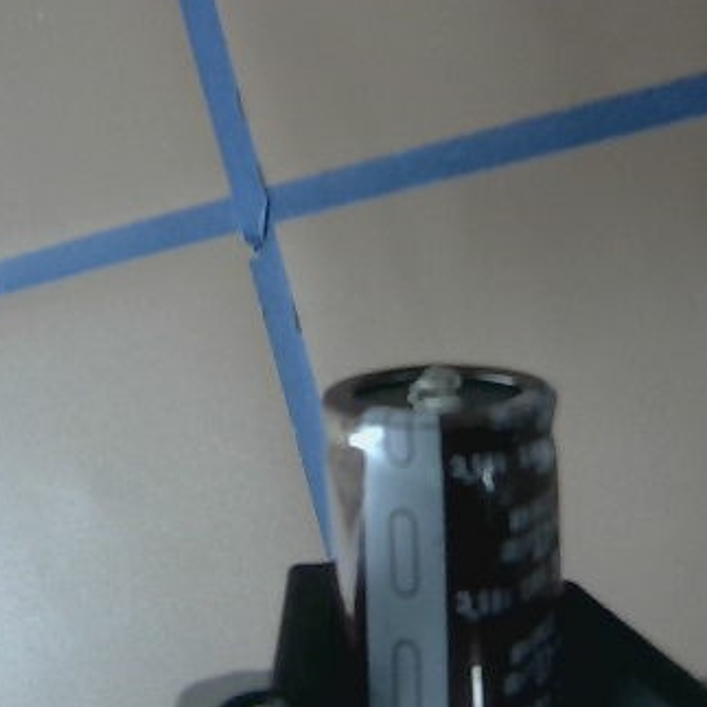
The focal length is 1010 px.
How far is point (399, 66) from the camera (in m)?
0.256
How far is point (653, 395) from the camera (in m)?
0.250
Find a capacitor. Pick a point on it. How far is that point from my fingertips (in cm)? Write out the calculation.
Where the fingertips would meet: at (439, 625), depth ≈ 16.0 cm
Capacitor: at (438, 449), depth ≈ 11.6 cm
Ahead = object depth − fingertip depth = 11.6 − 16.0 = -4.4 cm
Right of the fingertips ≈ -0.3 cm
Down from the fingertips ≈ -3.6 cm
Distance = √(ahead² + right² + down²) = √((-4.4)² + (-0.3)² + (-3.6)²) = 5.7 cm
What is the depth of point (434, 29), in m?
0.252
